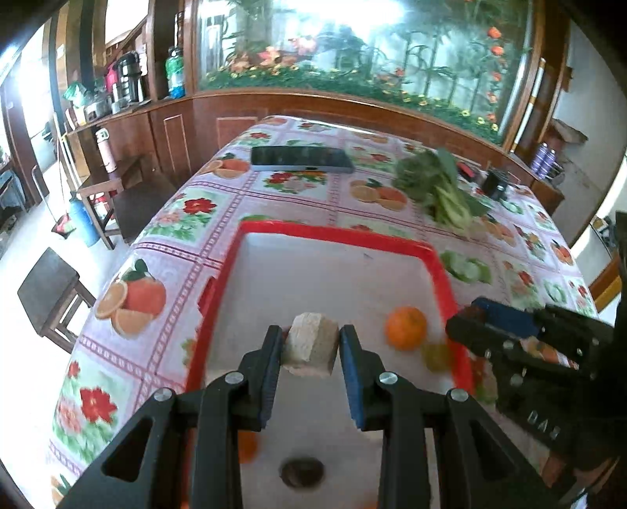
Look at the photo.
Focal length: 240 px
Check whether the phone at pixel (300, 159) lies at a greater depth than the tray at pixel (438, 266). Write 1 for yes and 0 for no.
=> 1
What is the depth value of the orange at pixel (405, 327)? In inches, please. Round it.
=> 7
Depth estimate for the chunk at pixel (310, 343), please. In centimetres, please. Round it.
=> 11
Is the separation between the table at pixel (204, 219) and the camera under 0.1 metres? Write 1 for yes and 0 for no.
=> 0
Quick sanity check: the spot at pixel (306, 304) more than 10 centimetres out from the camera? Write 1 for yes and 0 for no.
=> 1
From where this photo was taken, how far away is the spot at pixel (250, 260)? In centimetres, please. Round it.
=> 23
